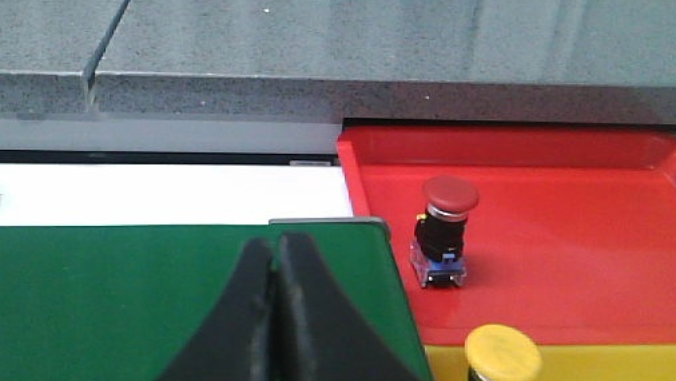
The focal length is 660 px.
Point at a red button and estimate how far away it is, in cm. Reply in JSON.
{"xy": [453, 195], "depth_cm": 45.2}
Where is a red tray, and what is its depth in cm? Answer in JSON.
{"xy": [584, 253], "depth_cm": 51.8}
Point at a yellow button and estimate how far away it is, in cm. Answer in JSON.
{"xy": [504, 356], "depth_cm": 33.3}
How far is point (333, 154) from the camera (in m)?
0.623
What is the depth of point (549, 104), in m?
0.582
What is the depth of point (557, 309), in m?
0.464
